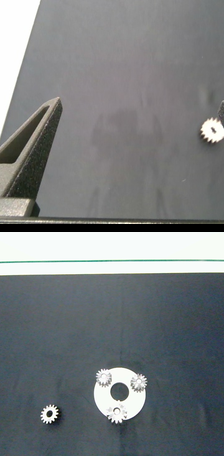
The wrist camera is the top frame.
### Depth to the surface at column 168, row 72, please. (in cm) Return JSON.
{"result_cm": 45.2}

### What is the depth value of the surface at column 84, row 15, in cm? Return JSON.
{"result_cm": 55.1}

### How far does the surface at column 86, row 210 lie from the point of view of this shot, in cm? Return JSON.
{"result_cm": 34.4}

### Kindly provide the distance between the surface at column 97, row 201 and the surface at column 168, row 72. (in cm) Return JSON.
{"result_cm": 30.6}

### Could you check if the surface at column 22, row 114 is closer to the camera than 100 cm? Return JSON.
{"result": true}

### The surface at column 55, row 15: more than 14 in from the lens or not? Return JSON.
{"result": true}

